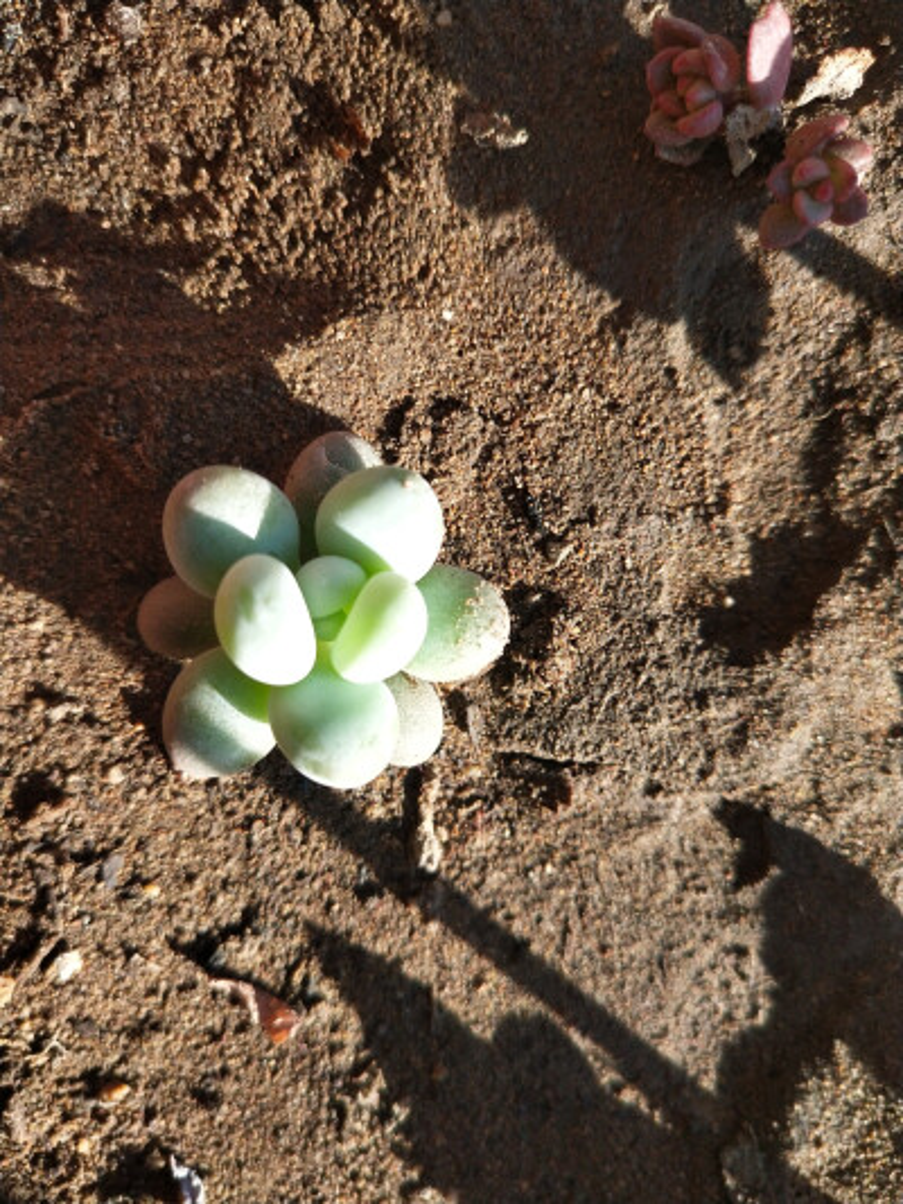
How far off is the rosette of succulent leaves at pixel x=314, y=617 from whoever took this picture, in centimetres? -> 15.2
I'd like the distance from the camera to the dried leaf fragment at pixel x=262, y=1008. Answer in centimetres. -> 16.5
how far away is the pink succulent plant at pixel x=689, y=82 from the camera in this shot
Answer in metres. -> 0.171
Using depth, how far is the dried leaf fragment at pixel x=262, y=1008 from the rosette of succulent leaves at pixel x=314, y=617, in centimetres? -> 6.0
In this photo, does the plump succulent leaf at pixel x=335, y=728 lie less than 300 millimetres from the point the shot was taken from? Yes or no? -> Yes.
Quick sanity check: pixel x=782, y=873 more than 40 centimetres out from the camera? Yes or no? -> No.
